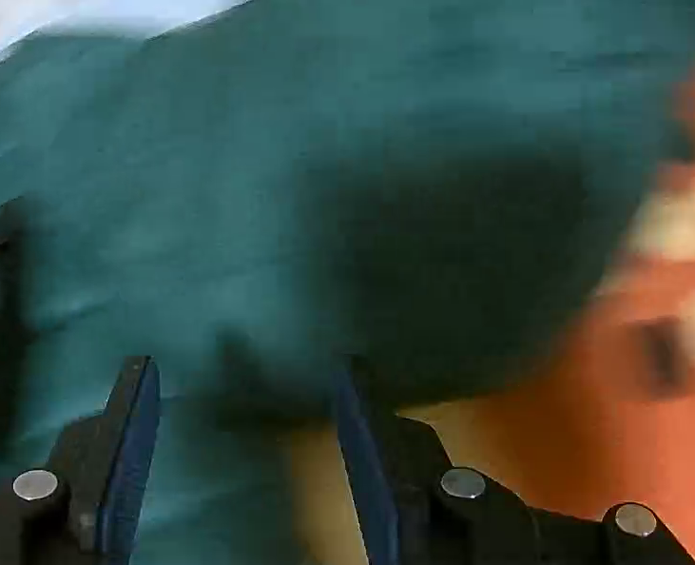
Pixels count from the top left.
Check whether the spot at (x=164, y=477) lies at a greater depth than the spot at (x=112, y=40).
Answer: No.
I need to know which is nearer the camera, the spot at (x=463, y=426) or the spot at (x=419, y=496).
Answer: The closer one is the spot at (x=419, y=496).
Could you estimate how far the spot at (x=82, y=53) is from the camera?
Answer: Somewhere near 0.26 m.
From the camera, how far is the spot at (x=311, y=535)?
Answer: Around 0.16 m.
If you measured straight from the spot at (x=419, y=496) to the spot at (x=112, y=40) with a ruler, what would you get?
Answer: About 0.27 m apart.
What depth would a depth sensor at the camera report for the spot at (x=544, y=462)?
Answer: Its depth is about 0.17 m.
